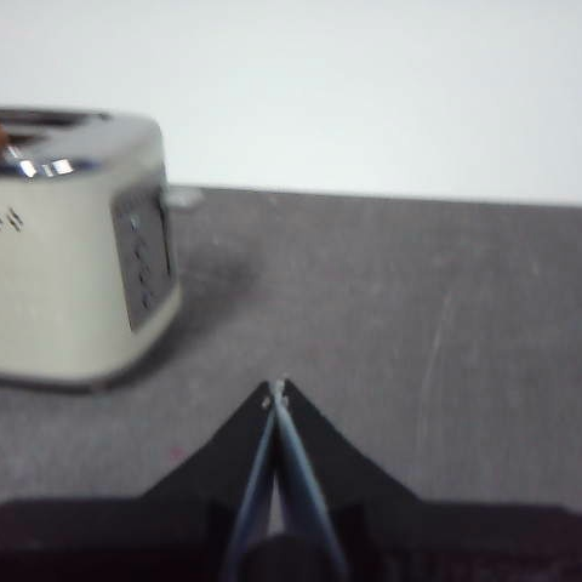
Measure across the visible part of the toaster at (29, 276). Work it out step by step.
True size ≈ 21.4 cm
Edge pixels: (27, 107), (31, 381)
Size in the image = √((31 - 27)² + (381 - 107)²) = 274 px
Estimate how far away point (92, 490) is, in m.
0.332
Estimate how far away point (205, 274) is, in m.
0.577
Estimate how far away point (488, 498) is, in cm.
32.3
